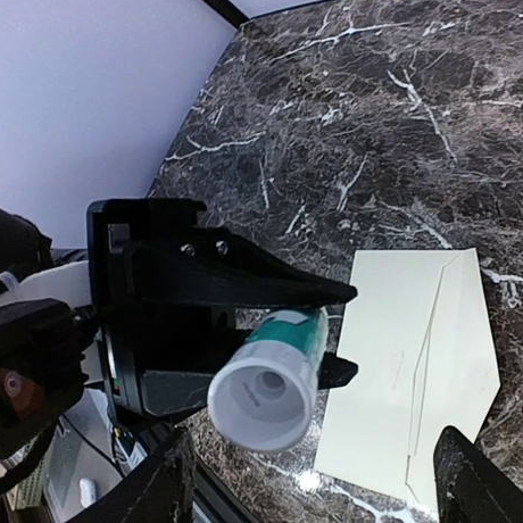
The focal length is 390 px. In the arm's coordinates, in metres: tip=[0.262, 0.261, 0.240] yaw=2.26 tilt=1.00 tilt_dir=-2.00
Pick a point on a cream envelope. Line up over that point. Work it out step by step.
Cream envelope: pixel (416, 330)
Spot straight below the gripper: (315, 449)
Gap right in the image: about -0.052 m (as if seen from straight overhead; perspective puts the point's pixel right of the landing spot)
Gap up in the image: about 0.077 m
Image right, in the arm's axes = (cos(yaw), sin(yaw)) = (cos(2.26), sin(2.26)) = (-0.636, 0.772)
Image up, in the arm's axes = (-sin(yaw), cos(yaw)) = (-0.772, -0.636)
Move = gap right * image right + gap up * image up = -0.052 * (-0.636, 0.772) + 0.077 * (-0.772, -0.636) = (-0.026, -0.089) m
New position = tip + move = (0.262, 0.261) + (-0.026, -0.089) = (0.236, 0.172) m
Distance to move = sqrt((-0.026)^2 + (-0.089)^2) = 0.093 m
Lined up to begin with (within 0.02 m)? 0.093 >= 0.02, so no
